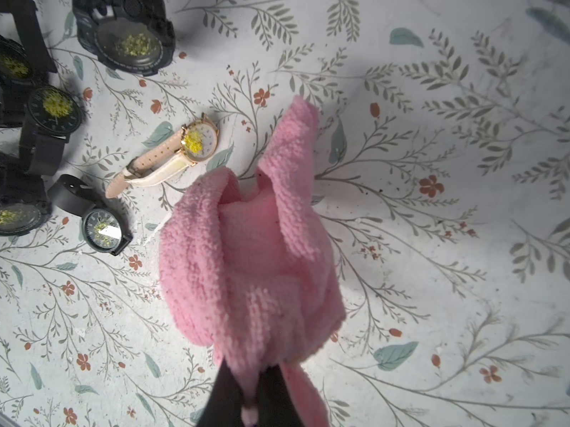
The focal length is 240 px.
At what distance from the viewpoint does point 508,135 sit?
0.179 meters

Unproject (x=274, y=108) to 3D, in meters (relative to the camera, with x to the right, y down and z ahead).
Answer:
(-0.009, -0.079, 0.192)

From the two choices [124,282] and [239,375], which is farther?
[124,282]

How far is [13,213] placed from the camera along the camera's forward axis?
19.0 centimetres

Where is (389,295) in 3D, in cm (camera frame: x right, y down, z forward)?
(7.6, 5.7, 19.4)

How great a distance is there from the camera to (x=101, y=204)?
203 millimetres

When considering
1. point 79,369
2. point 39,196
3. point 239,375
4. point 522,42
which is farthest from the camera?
point 79,369

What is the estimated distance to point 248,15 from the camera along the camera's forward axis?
0.189 meters

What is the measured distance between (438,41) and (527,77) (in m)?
0.057

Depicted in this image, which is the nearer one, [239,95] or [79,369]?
[239,95]

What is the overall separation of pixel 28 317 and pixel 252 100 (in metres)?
0.325

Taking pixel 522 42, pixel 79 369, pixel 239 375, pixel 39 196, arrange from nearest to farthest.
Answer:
pixel 239 375 < pixel 522 42 < pixel 39 196 < pixel 79 369

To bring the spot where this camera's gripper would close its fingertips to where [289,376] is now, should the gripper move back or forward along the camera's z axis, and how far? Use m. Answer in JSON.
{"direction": "back", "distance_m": 0.024}

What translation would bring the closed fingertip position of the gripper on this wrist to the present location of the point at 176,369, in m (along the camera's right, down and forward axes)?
(-0.090, 0.088, 0.121)

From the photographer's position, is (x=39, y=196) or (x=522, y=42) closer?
(x=522, y=42)

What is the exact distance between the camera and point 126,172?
0.190 m

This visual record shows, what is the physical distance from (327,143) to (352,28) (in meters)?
0.079

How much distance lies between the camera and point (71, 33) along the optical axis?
0.205 m

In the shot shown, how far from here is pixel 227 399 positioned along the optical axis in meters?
0.061

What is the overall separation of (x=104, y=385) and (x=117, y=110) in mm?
259

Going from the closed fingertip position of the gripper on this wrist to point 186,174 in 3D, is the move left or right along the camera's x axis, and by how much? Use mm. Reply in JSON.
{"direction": "left", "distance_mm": 76}

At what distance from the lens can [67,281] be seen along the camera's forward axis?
22.3cm

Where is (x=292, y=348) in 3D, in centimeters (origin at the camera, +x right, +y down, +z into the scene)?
(0.2, 3.8, 7.5)

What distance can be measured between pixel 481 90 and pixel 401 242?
10.7cm

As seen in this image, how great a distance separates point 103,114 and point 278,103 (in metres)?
0.169

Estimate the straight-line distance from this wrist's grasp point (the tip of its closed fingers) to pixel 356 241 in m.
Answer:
0.122

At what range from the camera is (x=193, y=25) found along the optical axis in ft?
0.635
